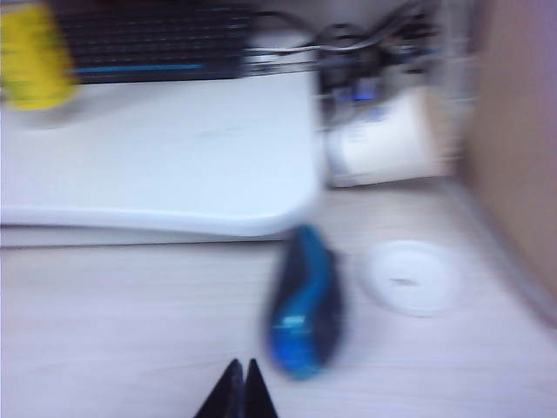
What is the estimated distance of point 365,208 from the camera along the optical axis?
351mm

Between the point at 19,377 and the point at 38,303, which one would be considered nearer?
the point at 19,377

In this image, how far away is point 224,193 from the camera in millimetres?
285

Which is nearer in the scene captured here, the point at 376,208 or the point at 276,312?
the point at 276,312

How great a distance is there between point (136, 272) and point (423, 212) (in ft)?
0.794

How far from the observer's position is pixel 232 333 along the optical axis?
26.0 centimetres

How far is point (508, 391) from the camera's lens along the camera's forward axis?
0.714 feet

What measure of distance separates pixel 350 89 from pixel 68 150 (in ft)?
1.094

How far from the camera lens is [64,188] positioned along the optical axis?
31.0 cm

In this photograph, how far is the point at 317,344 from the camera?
0.682ft

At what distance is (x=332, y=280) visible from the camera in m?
0.223

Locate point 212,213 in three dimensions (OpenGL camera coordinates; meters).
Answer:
(-0.048, -0.004, -0.270)

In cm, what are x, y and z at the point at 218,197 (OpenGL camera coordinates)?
(-4.6, 0.8, -28.3)

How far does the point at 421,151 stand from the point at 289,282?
0.154m

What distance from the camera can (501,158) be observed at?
30.5 centimetres

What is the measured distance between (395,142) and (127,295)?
234mm

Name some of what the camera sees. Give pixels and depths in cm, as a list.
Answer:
- blue mouse [305, 300]: 21.0 cm
- tipped cup [383, 140]: 31.3 cm
- white lid [411, 277]: 28.3 cm

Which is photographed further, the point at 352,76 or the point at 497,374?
the point at 352,76
